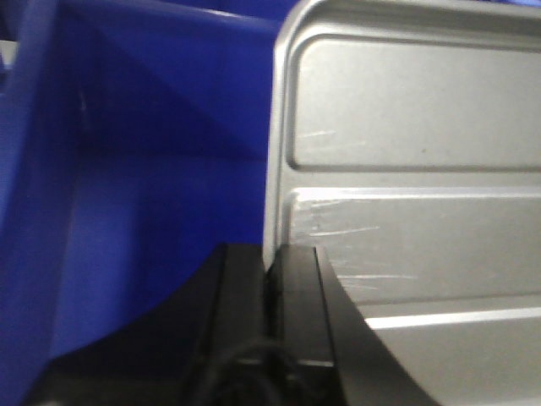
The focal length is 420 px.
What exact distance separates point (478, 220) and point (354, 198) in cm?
4.7

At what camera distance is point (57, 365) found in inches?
2.28

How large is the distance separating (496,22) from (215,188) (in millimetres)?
324

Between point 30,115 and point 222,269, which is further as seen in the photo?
point 30,115

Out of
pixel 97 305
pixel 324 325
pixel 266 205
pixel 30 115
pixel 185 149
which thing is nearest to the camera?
pixel 324 325

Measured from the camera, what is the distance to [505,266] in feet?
0.509

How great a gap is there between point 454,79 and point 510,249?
0.219 feet

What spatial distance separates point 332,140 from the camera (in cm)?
13.4

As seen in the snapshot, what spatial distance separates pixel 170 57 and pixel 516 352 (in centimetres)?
30.5

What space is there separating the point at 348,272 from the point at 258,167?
326mm

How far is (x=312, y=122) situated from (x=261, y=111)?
0.285m

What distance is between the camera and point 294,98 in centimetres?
13.0

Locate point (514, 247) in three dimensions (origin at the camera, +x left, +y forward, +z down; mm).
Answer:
(-93, 154, 23)

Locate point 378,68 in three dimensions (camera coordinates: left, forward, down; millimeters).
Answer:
(-37, 132, -36)

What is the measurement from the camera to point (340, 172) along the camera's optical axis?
0.137 metres

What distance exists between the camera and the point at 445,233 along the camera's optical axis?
14.7 centimetres

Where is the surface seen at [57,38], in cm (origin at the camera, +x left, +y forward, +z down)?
(14.2, 29.3, -10.2)

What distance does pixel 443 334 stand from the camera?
0.506ft

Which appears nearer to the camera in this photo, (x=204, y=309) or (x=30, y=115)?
(x=204, y=309)

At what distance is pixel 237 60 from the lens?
0.360 m

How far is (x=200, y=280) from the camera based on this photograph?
0.095m

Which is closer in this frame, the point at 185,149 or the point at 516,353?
the point at 516,353

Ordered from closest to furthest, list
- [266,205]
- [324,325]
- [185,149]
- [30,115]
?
1. [324,325]
2. [266,205]
3. [30,115]
4. [185,149]
